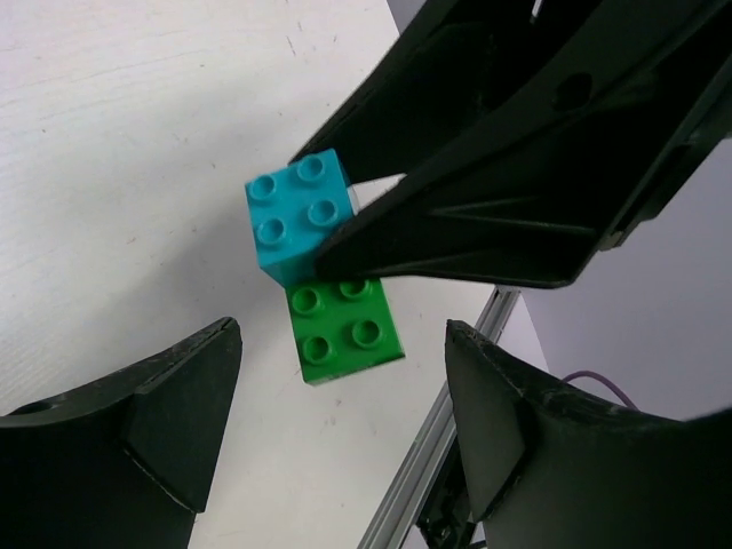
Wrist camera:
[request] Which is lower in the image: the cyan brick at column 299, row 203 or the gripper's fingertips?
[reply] the gripper's fingertips
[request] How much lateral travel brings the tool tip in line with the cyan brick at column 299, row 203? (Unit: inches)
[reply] 0.5 in to the left
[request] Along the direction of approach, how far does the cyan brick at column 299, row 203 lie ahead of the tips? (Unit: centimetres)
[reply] approximately 2.3 cm
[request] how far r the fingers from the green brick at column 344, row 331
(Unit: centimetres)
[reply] approximately 1.4 cm
